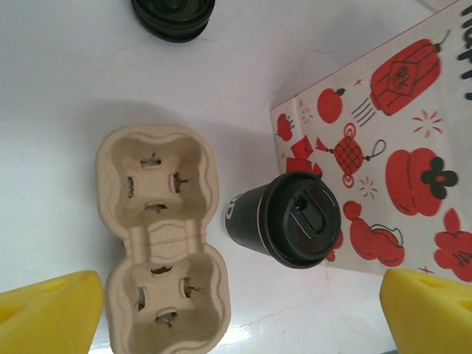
Lining up with the black lid @ [172, 20] — what's the left/right and up/down move for the gripper? A rough figure will do.
Answer:
Left by 70 mm; up by 89 mm.
By how much should the gripper move forward to bring its tips level with the black lid @ [172, 20]? A rough figure will do.
Answer:
275 mm.
